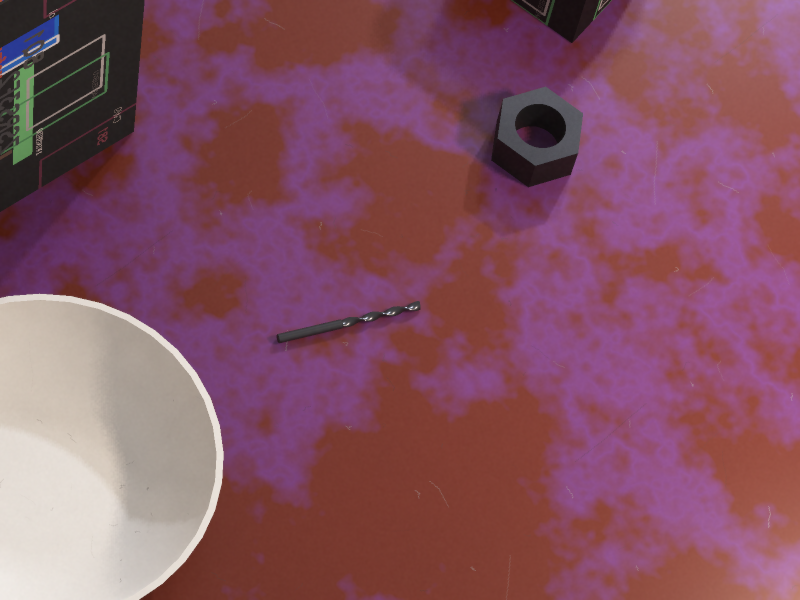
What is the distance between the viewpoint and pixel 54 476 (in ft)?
4.140

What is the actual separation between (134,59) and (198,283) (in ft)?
0.350

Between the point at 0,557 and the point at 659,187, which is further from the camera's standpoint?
the point at 659,187

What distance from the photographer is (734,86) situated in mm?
1407

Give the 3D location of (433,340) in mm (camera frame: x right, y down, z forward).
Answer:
(15, 18, 1321)

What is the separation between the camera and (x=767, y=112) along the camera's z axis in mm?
1402

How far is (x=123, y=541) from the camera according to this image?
4.101ft

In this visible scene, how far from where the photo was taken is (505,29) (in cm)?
140.6

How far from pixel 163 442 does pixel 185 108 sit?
0.180 m

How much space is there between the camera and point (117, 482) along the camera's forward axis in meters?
1.264

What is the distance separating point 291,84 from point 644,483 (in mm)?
257

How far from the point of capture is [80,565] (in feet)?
4.081

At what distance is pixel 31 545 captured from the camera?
1246mm

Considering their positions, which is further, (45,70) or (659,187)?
(659,187)

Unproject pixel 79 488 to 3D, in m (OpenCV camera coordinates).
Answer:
(-0.140, 0.082, 1.261)

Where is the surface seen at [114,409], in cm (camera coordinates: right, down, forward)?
(-12.6, 4.8, 127.7)

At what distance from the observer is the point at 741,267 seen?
1359 millimetres

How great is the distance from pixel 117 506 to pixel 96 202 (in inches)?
6.09

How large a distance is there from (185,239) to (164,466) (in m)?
0.121

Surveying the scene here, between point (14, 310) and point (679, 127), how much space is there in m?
0.339
